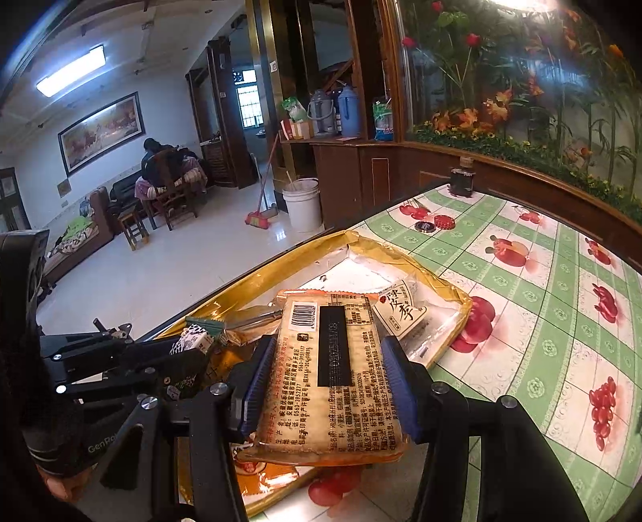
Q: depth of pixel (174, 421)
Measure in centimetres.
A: Approximately 6.0 centimetres.
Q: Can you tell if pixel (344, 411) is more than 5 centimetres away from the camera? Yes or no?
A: Yes
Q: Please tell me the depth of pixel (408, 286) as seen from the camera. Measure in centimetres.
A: The camera is 22.9 centimetres from pixel (408, 286).
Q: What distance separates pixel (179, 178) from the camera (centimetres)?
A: I'd estimate 251.2 centimetres.
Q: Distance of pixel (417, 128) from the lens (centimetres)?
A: Maybe 117.0 centimetres.
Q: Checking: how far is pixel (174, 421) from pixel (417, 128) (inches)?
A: Roughly 60.6 inches in a straight line.
